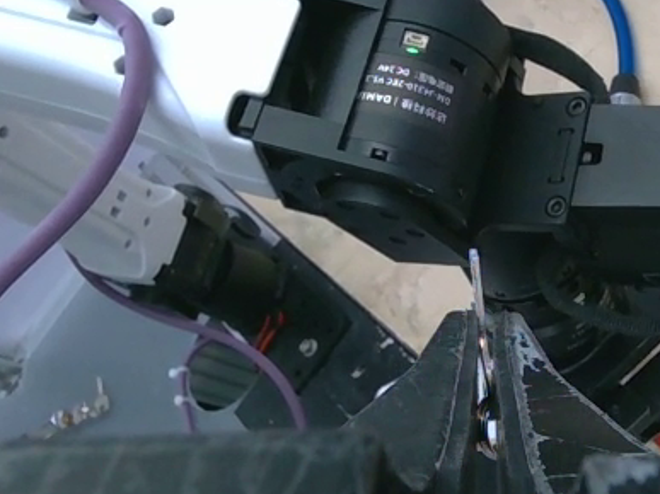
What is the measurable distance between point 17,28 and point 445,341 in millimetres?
170

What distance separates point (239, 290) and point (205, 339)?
101 millimetres

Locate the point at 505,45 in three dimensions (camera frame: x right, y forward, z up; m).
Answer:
(0.055, 0.227, 0.064)

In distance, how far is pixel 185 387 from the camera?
674 mm

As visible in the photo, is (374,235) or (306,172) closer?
(306,172)

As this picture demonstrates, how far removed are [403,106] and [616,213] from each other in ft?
0.23

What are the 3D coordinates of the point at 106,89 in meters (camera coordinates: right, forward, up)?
(-0.061, 0.225, 0.045)

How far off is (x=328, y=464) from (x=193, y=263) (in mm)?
523

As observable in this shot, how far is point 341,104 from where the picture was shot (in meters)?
0.21

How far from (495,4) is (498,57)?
425 mm

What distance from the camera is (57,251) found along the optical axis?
2.825 feet

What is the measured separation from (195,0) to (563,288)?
0.15 m

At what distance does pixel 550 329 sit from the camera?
295mm

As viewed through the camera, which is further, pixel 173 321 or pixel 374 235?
pixel 173 321

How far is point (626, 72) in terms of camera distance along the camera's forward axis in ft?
1.59

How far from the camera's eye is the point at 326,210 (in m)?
0.23

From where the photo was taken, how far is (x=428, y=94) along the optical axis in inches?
8.15

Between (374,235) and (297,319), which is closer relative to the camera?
(374,235)

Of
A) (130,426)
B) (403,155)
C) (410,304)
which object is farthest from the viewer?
(130,426)

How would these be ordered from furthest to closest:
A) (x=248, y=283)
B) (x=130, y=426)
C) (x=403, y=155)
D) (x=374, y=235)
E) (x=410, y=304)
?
(x=130, y=426) > (x=248, y=283) > (x=410, y=304) > (x=374, y=235) > (x=403, y=155)

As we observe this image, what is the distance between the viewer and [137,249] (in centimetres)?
50.4

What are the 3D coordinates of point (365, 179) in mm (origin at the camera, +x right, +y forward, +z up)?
(10, 210, 19)

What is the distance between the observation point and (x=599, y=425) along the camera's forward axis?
8.4 centimetres
